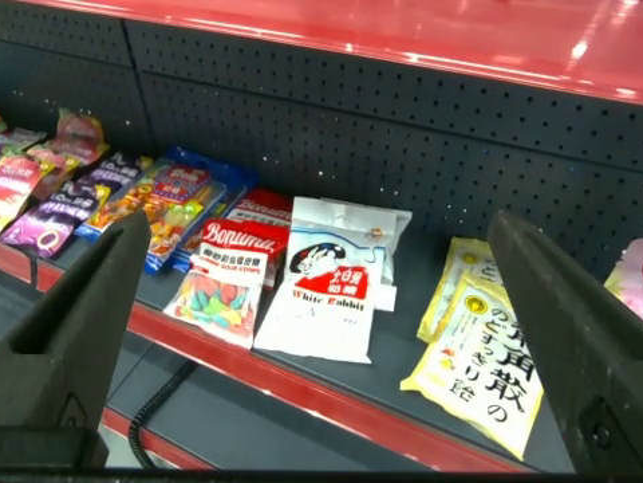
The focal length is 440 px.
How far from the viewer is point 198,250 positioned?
0.613 m

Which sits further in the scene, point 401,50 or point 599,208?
point 599,208

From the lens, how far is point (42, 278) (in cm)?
61.8

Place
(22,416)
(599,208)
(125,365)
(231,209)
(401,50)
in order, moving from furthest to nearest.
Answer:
(125,365), (231,209), (599,208), (401,50), (22,416)

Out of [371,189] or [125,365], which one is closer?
[371,189]

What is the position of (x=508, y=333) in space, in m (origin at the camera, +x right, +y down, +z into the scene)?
(0.217, 0.108, 0.532)

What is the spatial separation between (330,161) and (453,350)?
318 millimetres

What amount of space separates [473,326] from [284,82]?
15.73 inches

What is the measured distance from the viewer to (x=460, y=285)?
1.883 ft

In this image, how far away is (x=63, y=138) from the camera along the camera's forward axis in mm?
826

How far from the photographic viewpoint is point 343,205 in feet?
2.007

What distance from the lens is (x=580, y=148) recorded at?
524mm

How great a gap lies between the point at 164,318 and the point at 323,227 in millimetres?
243

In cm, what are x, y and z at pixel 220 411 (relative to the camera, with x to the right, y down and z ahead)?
(-20.2, 34.2, 86.6)

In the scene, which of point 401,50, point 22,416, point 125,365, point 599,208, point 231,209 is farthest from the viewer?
point 125,365

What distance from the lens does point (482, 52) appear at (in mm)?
205

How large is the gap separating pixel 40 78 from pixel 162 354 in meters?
0.602

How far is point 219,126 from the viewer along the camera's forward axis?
70.2 cm

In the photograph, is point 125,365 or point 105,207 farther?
point 125,365

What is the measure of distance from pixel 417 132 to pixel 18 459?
57.9 centimetres

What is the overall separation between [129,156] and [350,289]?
0.508m

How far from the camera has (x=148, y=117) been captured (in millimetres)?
748

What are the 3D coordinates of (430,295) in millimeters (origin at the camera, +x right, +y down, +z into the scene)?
(144, 73, 597)
